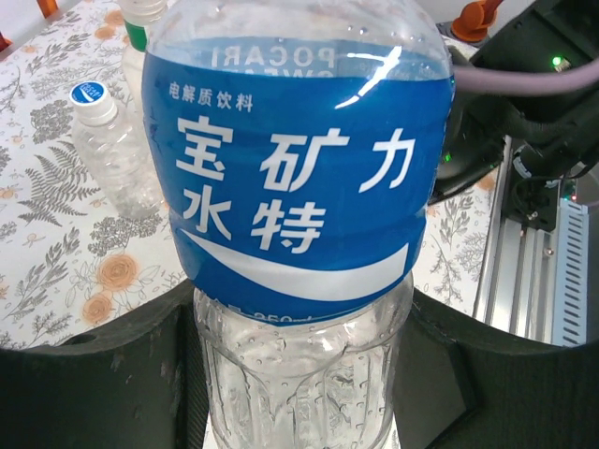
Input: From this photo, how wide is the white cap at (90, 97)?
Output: 3.0 centimetres
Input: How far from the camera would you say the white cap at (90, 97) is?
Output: 29.2 centimetres
